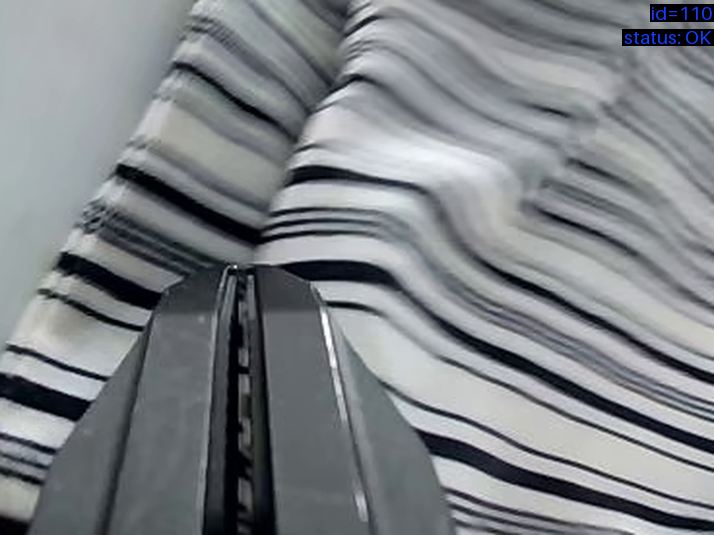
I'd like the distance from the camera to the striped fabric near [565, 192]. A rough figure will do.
148 mm.
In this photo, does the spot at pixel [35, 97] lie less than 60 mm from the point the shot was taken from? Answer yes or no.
No.
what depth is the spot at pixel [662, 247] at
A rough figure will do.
168 mm.
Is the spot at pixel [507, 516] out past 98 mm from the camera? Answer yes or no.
Yes.
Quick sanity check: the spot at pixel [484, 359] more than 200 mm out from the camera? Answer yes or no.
No.
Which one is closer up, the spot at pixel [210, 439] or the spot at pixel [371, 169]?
The spot at pixel [210, 439].
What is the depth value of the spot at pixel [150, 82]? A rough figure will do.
103 mm.
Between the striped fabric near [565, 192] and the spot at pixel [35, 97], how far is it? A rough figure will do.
117 mm.
